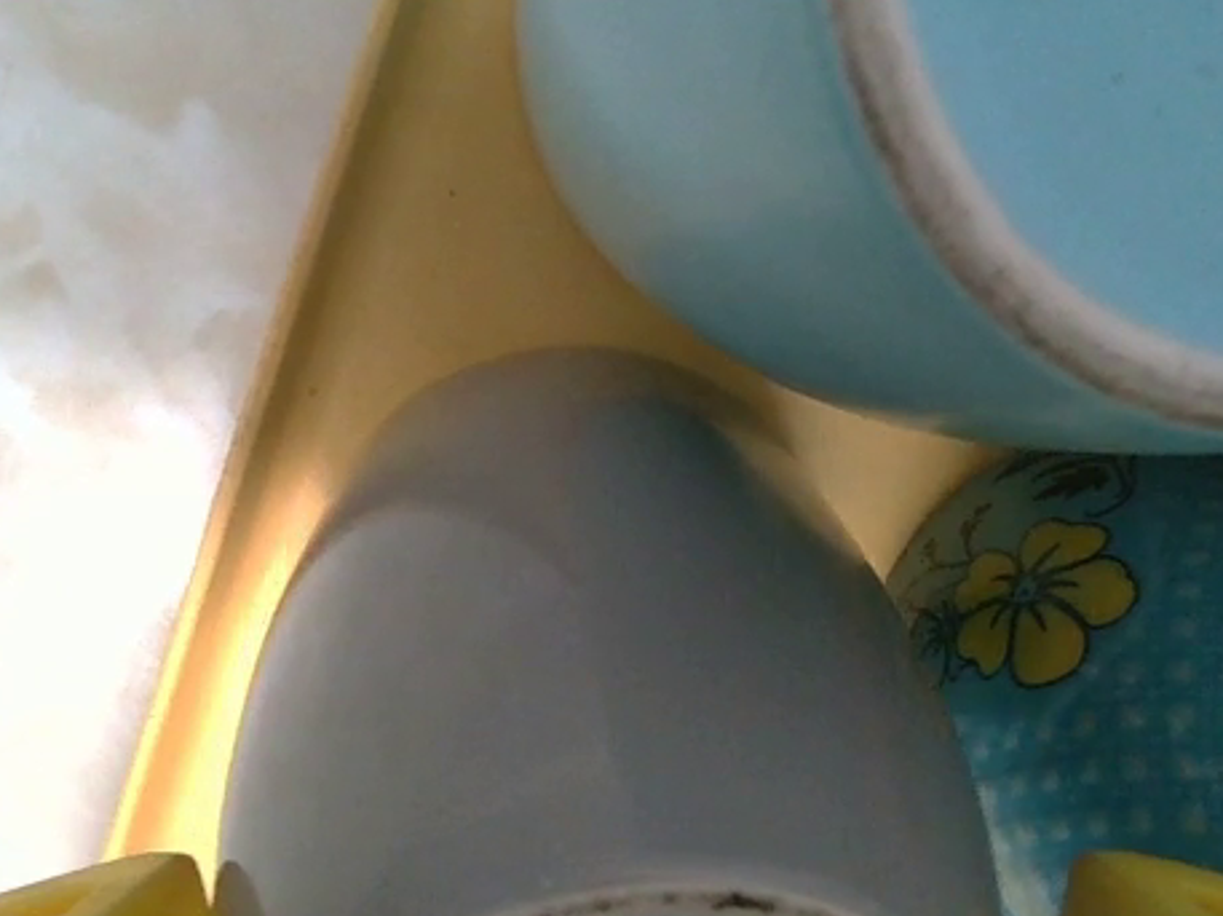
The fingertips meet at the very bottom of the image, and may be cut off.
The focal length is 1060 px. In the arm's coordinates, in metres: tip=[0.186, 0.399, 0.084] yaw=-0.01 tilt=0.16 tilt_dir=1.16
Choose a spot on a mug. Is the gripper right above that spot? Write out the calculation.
Mug: pixel (608, 828)
Going straight down, the gripper lands at: (636, 904)
Error right in the picture ~ -0.003 m
Error up in the picture ~ 0.023 m
Picture right, in the arm's axes = (cos(yaw), sin(yaw)) = (cos(-0.01), sin(-0.01)) = (1.000, -0.010)
Picture up, in the arm's axes = (-sin(yaw), cos(yaw)) = (0.010, 1.000)
Move = error right * picture right + error up * picture up = -0.003 * (1.000, -0.010) + 0.023 * (0.010, 1.000) = (-0.003, 0.023) m
Target = tip + move = (0.186, 0.399) + (-0.003, 0.023) = (0.183, 0.422) m
Length of the move = sqrt((-0.003)**2 + 0.023**2) = 0.023 m
Lined up (within 0.02 m)? 0.023 >= 0.02, so no
